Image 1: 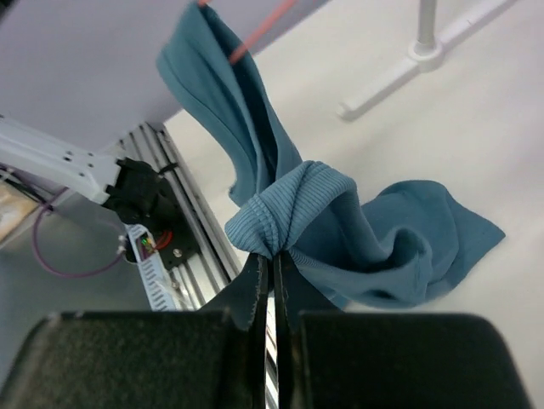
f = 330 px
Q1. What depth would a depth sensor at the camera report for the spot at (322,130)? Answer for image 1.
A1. It's roughly 592 mm from the lens.

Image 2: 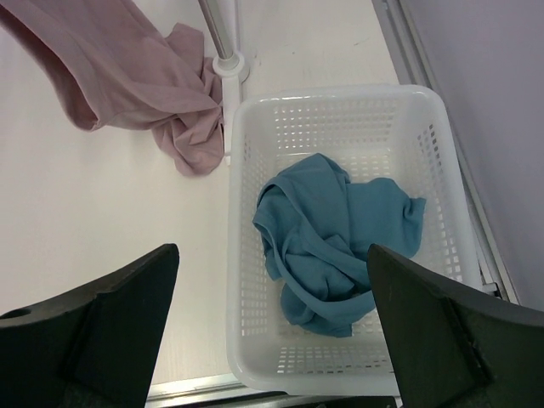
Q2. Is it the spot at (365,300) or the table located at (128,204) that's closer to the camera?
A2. The spot at (365,300) is in front.

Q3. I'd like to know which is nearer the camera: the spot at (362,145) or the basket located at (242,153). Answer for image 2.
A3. The basket located at (242,153) is the nearer one.

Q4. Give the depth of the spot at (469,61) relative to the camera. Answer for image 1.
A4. Maybe 548 mm.

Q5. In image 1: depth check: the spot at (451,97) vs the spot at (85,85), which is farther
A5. Looks like the spot at (85,85).

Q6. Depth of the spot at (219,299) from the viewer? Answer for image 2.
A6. I'd say 462 mm.

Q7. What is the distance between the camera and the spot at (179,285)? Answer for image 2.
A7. Estimated at 472 mm.

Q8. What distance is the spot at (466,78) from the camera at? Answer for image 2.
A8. Somewhere near 487 mm.

